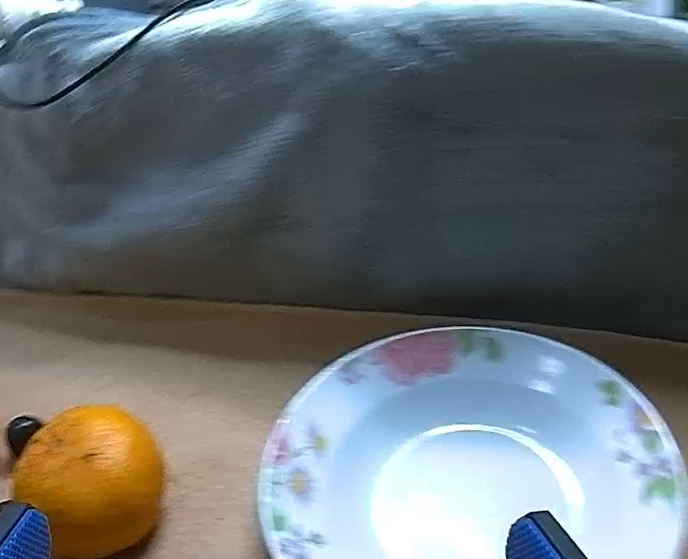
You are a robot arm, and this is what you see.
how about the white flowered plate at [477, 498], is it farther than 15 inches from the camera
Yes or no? No.
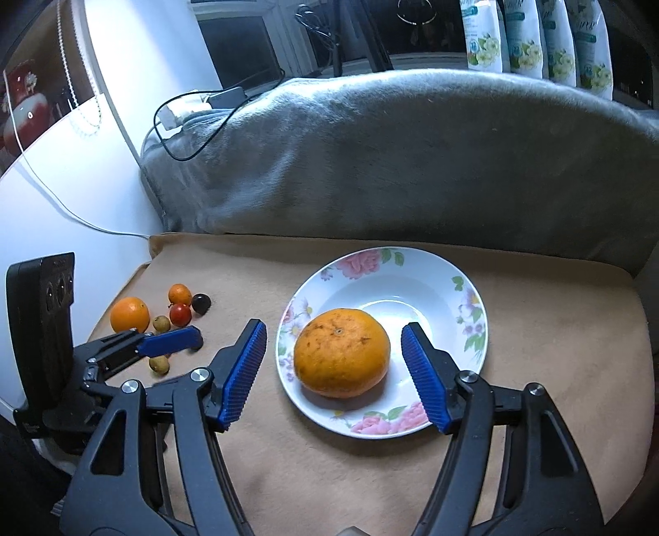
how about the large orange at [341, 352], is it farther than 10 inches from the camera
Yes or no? No.
